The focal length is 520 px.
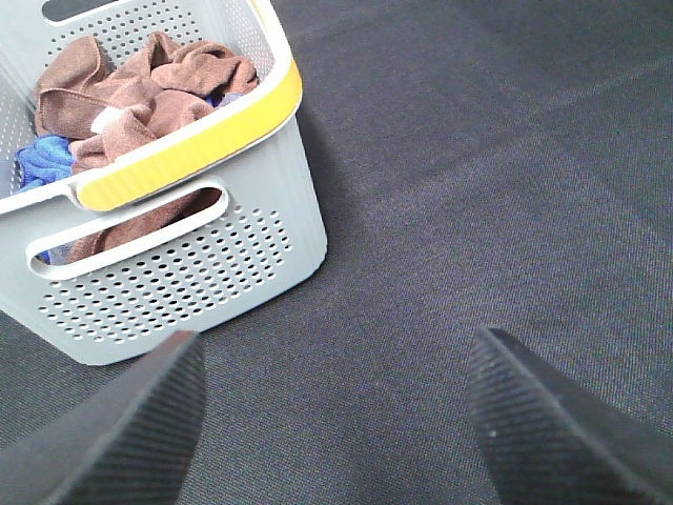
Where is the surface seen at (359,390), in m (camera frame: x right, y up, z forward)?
(0.018, -0.116, 0.373)

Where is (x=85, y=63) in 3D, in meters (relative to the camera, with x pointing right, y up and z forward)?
(-0.261, 0.174, 0.550)

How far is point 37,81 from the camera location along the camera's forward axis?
1.821ft

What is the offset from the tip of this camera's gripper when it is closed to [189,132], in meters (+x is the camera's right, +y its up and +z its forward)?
(-0.078, 0.084, 0.159)

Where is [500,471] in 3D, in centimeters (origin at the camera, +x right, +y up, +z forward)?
(3.3, -4.8, 10.4)

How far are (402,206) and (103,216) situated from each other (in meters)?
0.262

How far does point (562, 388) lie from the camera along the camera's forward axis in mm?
89

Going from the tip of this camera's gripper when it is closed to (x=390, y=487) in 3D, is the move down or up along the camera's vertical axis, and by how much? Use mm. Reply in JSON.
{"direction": "down", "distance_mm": 131}

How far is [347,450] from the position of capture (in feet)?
1.144

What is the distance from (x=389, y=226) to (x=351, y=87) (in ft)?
0.701

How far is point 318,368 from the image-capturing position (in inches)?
15.32

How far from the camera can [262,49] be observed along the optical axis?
1.475 feet

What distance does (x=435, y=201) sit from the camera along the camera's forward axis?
46.9 cm

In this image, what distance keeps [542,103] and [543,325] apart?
0.817 ft

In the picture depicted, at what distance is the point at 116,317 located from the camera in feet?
1.218

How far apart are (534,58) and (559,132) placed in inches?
4.75

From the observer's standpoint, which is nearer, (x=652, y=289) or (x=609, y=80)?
(x=652, y=289)

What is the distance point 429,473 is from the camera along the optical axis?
1.087 feet

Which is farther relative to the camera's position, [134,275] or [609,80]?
[609,80]

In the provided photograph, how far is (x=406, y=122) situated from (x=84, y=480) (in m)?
0.510

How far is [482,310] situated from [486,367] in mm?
297

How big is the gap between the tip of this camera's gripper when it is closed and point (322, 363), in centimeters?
27.9

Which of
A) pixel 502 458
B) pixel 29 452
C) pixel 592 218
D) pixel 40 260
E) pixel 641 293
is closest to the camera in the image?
pixel 29 452

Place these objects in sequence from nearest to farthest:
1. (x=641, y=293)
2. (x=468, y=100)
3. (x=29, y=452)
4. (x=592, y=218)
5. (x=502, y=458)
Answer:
(x=29, y=452) < (x=502, y=458) < (x=641, y=293) < (x=592, y=218) < (x=468, y=100)

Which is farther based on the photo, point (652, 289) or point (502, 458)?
point (652, 289)

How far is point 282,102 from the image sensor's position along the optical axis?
0.300 meters

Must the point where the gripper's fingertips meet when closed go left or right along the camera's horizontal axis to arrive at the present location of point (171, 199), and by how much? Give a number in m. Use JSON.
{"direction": "left", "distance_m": 0.095}
